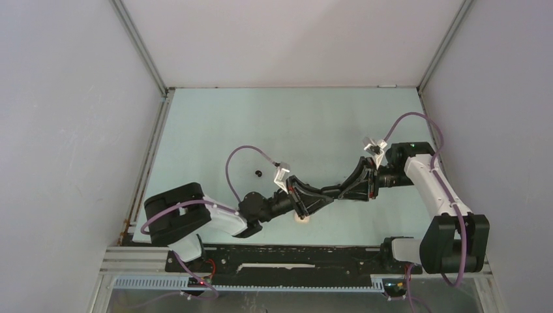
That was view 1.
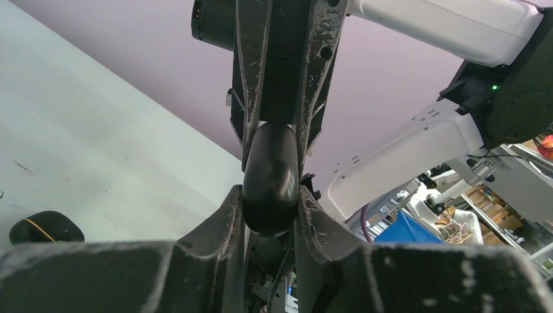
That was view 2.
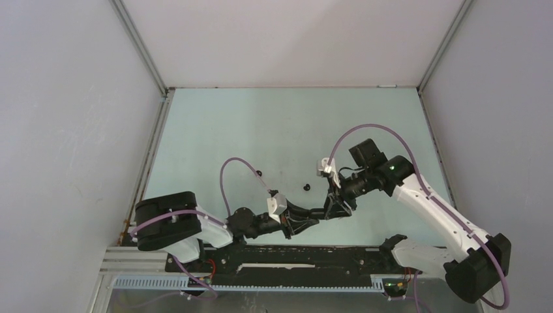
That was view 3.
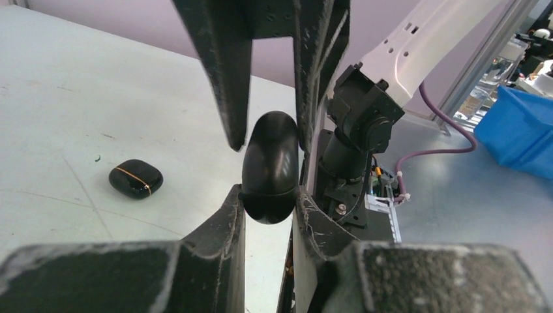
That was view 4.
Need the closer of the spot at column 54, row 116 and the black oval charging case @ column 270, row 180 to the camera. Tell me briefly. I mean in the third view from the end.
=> Should be the black oval charging case @ column 270, row 180.
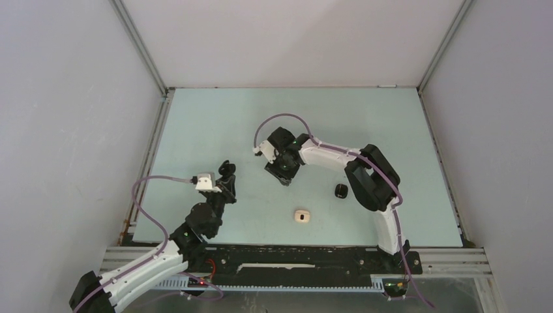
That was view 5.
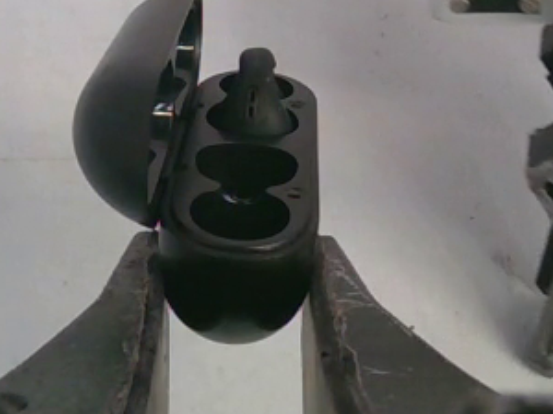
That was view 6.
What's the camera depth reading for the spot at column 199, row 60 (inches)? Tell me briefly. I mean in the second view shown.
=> About 23.8 inches.
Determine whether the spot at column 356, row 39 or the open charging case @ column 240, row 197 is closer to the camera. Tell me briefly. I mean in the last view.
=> The open charging case @ column 240, row 197, by the look of it.
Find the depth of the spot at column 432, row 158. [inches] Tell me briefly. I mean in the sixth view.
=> Its depth is about 14.5 inches.
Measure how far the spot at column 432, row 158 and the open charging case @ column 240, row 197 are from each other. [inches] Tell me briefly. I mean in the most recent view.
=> approx 10.2 inches
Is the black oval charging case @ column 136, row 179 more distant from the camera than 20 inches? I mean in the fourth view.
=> No
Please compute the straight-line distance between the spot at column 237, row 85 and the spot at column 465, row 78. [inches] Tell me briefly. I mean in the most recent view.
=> Around 11.6 inches, point to point.
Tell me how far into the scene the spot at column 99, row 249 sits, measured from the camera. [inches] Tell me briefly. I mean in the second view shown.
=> Somewhere near 1.3 inches.
